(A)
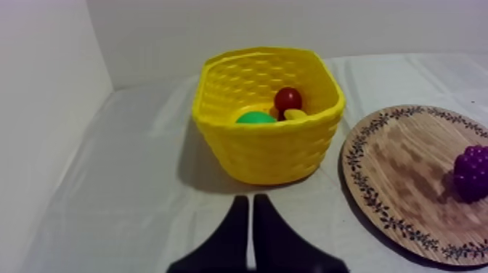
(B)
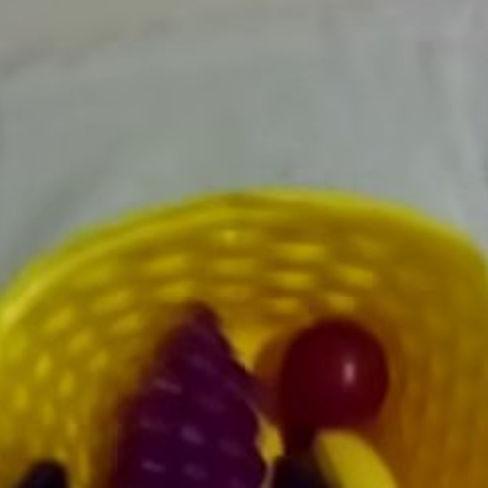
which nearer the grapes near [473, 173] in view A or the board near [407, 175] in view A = The grapes.
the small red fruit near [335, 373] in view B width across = 5.0 centimetres.
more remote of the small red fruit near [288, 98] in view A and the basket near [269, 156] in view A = The small red fruit.
